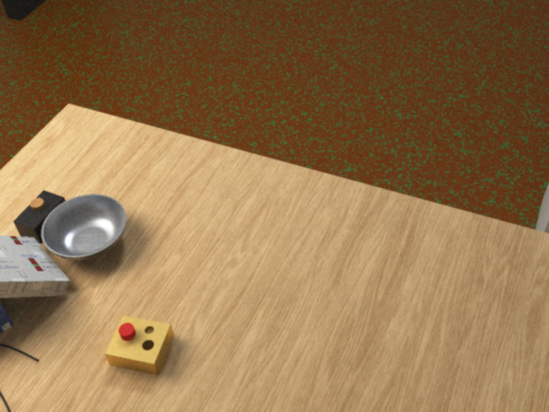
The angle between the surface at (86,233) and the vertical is 90°.
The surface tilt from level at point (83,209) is 54°.
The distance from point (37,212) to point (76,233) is 8 cm.
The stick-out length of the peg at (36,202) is 1 cm.
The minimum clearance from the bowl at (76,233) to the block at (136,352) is 14 cm.
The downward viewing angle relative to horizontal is 47°.
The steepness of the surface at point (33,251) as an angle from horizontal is 42°.
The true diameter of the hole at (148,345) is 2 cm.
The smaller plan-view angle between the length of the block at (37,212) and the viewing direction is 29°.
